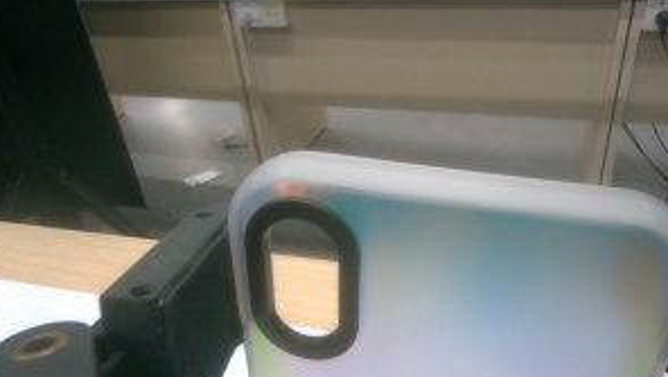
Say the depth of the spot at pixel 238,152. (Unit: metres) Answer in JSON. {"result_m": 2.16}
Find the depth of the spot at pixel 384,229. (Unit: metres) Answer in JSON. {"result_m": 0.07}
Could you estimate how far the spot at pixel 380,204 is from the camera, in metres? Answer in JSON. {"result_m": 0.07}
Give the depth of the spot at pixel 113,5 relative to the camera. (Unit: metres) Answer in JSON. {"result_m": 1.71}
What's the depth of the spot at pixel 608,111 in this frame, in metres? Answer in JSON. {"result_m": 1.34}
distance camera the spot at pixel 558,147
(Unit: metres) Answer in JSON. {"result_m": 1.92}
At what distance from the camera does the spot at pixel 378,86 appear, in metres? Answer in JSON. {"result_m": 1.56}
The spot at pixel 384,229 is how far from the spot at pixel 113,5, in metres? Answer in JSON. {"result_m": 1.89}
